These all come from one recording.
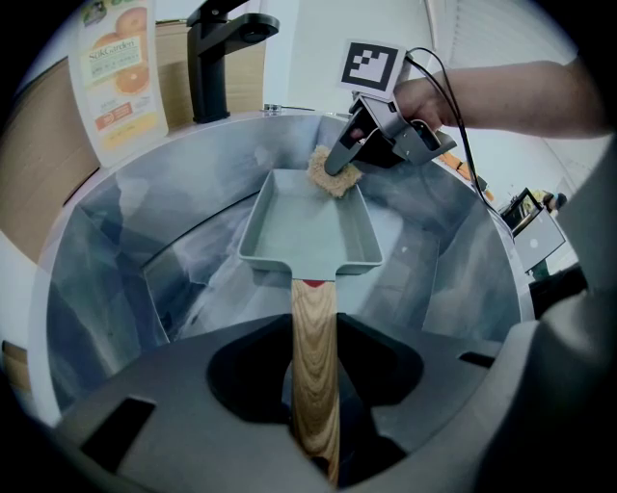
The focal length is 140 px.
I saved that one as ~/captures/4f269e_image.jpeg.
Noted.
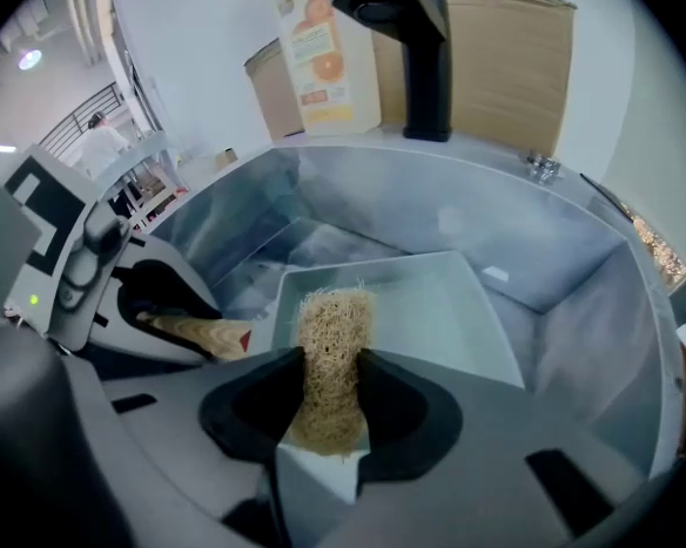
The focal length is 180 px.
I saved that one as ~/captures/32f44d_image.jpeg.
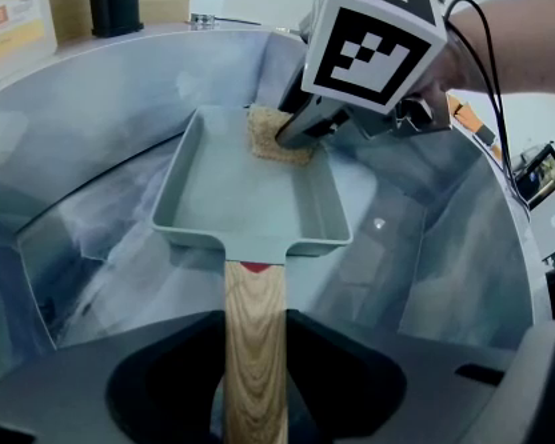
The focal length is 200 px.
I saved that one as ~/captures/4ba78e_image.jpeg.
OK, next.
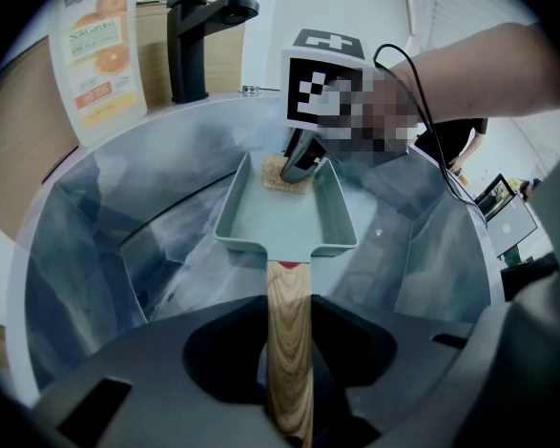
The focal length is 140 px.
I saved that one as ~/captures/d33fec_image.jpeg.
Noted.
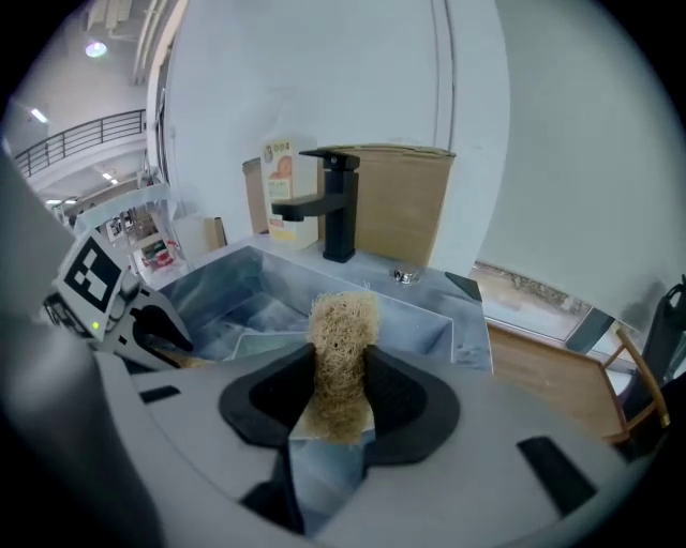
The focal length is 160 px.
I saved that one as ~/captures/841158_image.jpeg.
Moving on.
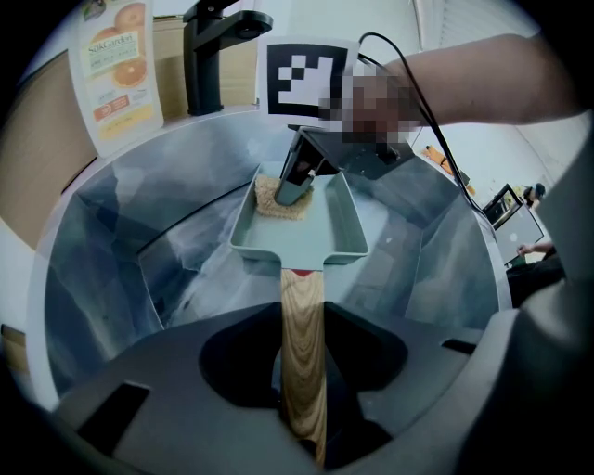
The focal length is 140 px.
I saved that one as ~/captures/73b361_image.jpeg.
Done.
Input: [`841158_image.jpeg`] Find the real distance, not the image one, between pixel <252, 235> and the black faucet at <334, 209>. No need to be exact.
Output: The distance is about 29 cm.
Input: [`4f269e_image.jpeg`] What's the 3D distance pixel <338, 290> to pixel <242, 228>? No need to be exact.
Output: I'd say 16 cm.
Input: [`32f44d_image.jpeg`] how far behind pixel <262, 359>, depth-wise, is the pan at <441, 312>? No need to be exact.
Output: It's 10 cm farther away.
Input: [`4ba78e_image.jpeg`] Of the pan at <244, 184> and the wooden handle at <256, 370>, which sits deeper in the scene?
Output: The more distant is the pan.
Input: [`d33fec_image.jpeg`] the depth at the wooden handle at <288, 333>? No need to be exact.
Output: Around 8 cm.
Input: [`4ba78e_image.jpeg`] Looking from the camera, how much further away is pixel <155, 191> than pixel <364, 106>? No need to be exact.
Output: 7 cm more distance.
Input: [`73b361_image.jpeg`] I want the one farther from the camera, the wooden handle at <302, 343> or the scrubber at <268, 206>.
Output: It would be the scrubber.
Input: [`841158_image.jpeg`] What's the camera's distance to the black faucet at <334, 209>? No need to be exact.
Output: I'd say 21 cm.
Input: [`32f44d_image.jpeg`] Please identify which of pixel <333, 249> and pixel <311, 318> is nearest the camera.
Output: The closer one is pixel <311, 318>.
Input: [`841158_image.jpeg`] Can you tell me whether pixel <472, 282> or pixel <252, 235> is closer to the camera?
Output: Pretty sure it's pixel <472, 282>.
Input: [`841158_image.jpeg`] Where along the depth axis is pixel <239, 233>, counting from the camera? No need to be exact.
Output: 67 cm or so.
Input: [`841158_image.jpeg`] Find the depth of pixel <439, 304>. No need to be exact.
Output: About 20 cm.
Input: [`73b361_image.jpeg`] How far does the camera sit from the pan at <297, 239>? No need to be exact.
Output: Maybe 20 cm.
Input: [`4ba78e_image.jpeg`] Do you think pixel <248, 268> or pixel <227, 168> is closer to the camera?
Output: It looks like pixel <248, 268> is nearer.
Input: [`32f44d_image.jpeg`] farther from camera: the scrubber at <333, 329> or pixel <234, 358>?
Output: That would be pixel <234, 358>.
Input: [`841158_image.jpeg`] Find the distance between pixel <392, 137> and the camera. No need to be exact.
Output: The depth is 25 cm.
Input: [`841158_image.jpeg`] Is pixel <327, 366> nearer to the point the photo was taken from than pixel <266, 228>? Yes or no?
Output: yes
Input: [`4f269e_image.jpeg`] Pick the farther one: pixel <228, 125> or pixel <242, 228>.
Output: That would be pixel <242, 228>.
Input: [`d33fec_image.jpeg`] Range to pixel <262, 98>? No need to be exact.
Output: Around 20 cm.
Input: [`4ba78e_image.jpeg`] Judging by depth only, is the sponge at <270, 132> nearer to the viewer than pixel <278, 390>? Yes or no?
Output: no
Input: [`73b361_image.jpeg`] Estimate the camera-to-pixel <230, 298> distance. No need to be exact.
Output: Looks like 14 cm.
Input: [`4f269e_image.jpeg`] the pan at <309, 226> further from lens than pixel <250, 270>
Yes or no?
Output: yes
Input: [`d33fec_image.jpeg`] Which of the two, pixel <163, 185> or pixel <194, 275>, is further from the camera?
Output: Pixel <163, 185> is further away.
